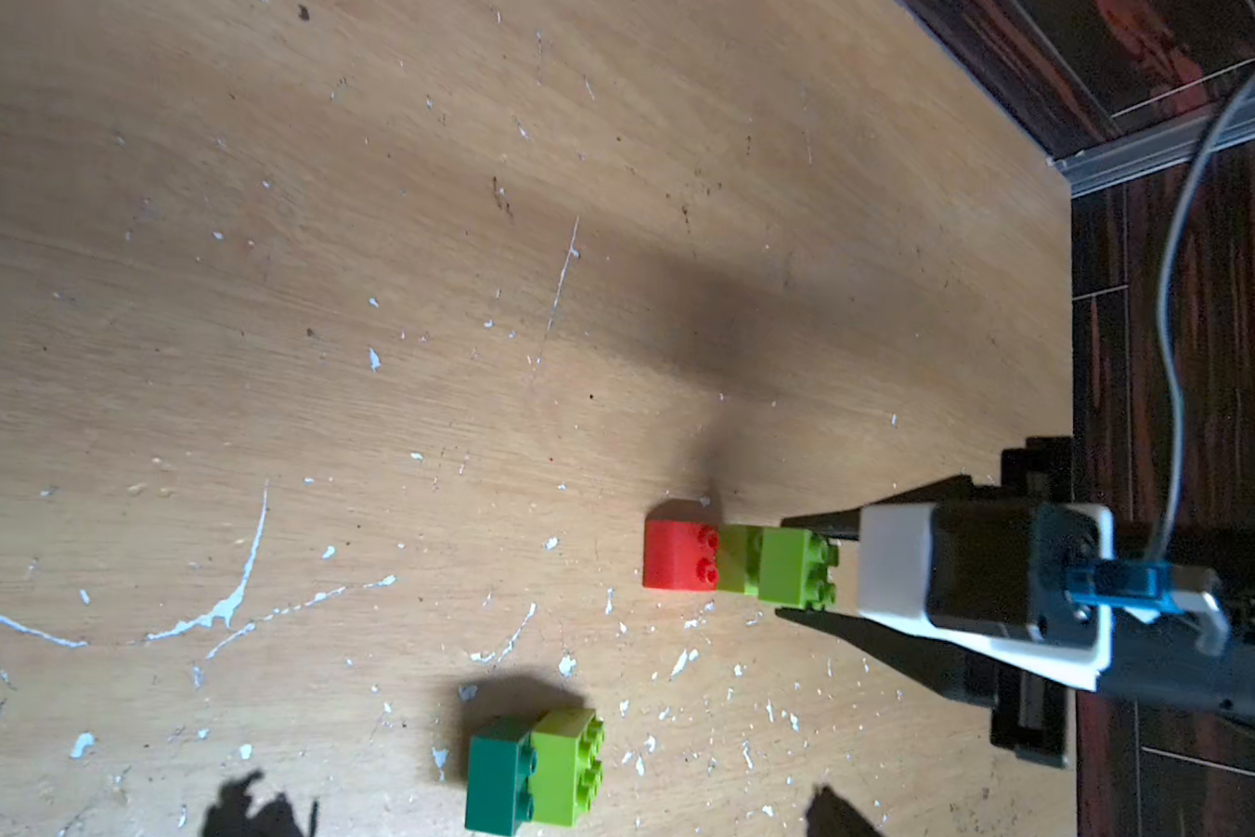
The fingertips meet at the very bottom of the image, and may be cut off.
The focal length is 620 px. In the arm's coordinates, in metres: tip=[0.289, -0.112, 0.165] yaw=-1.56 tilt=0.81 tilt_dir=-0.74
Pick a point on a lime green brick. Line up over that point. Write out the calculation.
Lime green brick: pixel (566, 733)
Spot straight below the gripper: (284, 663)
Gap right in the image ≈ 0.101 m
Gap up in the image ≈ -0.032 m
Image right, in the arm's axes = (cos(yaw), sin(yaw)) = (cos(-1.56), sin(-1.56)) = (0.011, -1.000)
Image up, in the arm's axes = (-sin(yaw), cos(yaw)) = (1.000, 0.011)
Move = gap right * image right + gap up * image up = 0.101 * (0.011, -1.000) + (-0.032) * (1.000, 0.011) = (-0.031, -0.101) m
Goal = tip + move = (0.289, -0.112) + (-0.031, -0.101) = (0.258, -0.213) m
Length of the move = sqrt((-0.031)^2 + (-0.101)^2) = 0.106 m
Lined up before moving (within 0.02 m)? 0.106 >= 0.02, so no
